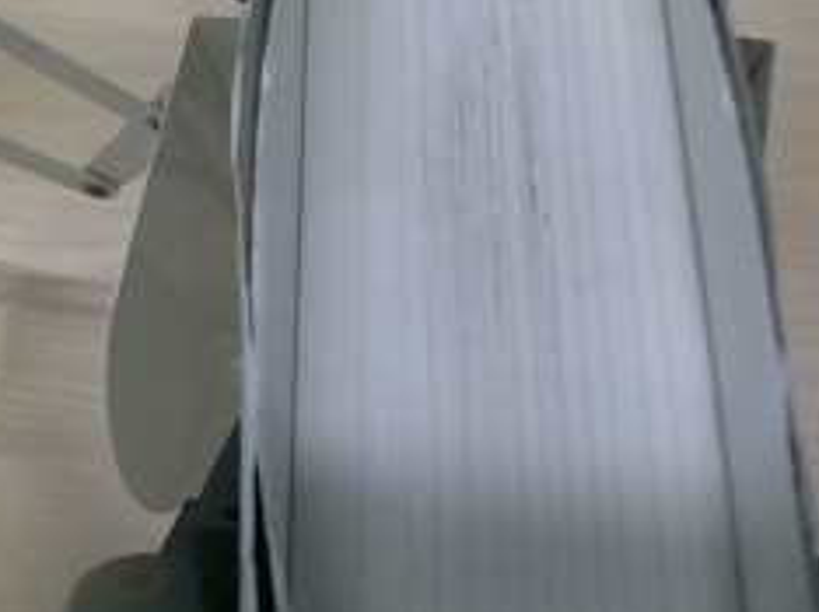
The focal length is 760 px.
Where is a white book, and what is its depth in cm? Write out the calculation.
Position in the image: (526, 487)
Edges: (246, 409), (785, 409)
Size in the image = 785 - 246 = 539 px
True size ≈ 5.0 cm
Depth = focal length × true size / size in the image = 760 × 5.0 / 539 = 7.1 cm
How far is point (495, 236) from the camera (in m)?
0.078
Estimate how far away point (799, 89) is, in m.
0.309
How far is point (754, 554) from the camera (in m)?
0.069
